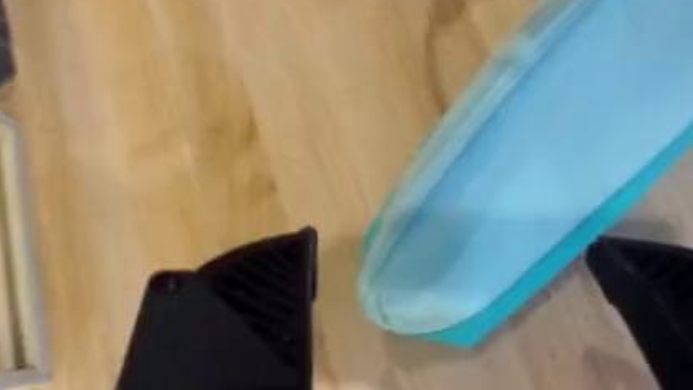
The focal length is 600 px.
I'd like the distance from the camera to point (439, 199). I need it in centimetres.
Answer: 22.7 cm.
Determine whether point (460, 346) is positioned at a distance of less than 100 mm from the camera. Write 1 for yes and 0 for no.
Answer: 0
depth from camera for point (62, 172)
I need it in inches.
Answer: 15.7 in.
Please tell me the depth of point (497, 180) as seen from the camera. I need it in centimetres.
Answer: 23.2 cm.
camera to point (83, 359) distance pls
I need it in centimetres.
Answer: 36.2 cm.
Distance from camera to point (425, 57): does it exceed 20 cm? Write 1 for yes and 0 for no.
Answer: 1
